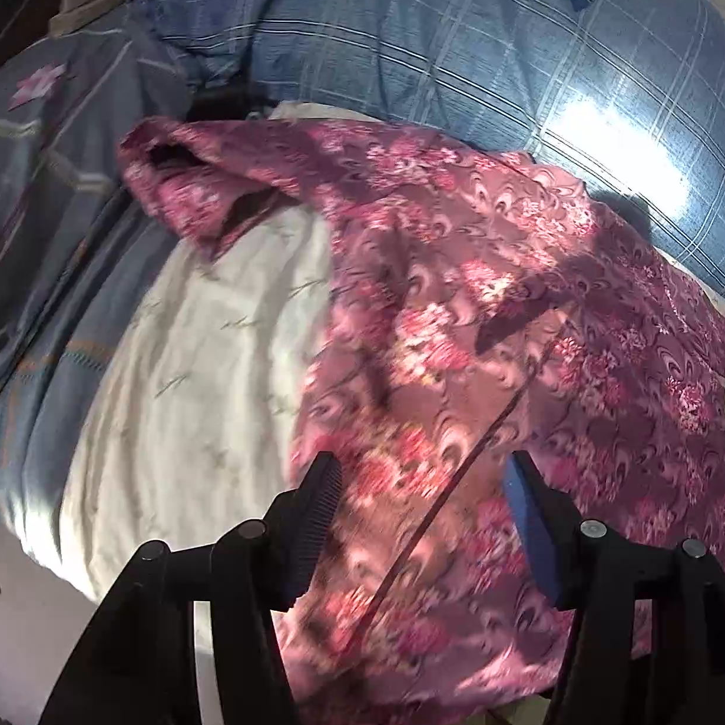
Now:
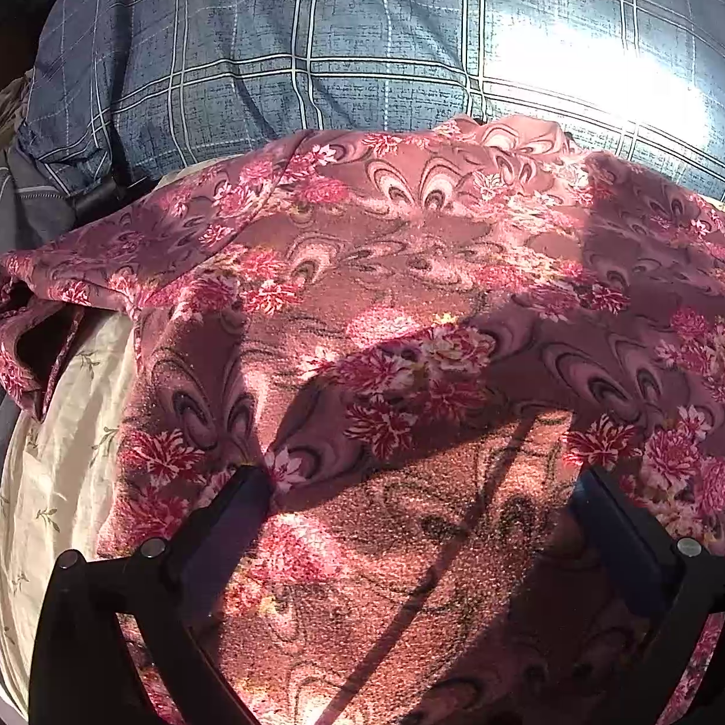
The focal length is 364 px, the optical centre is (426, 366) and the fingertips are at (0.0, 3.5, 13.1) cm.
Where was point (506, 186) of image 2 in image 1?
[538, 211]
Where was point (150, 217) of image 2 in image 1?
[303, 141]
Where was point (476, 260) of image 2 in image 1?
[520, 251]
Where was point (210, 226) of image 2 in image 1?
[373, 174]
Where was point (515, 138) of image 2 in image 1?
[552, 181]
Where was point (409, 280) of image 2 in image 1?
[490, 253]
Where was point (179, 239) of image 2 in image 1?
[350, 174]
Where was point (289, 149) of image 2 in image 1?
[428, 143]
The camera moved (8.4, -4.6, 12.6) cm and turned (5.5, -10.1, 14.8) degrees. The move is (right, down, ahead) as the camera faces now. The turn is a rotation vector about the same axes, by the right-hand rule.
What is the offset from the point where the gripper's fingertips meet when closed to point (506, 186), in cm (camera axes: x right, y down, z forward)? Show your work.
Same point in image 1: (538, 211)
Lens distortion: too large to triangulate
Depth by eye ≈ 19.2 cm
Right of the camera ≈ 4.7 cm
Down from the camera ≈ -10.6 cm
Offset = (right, down, depth) - fingertips = (4.7, -10.6, 19.2) - (0.0, 3.5, 13.1) = (4.7, -14.1, 6.1) cm
Between the fingers? no
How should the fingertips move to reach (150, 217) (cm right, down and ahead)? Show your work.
Same point in image 1: (303, 141)
Lens distortion: too large to triangulate
Depth by eye ≈ 16.8 cm
Right of the camera ≈ -17.6 cm
Down from the camera ≈ -9.5 cm
Offset = (right, down, depth) - fingertips = (-17.6, -9.5, 16.8) - (0.0, 3.5, 13.1) = (-17.6, -13.0, 3.7) cm
Between the fingers? no
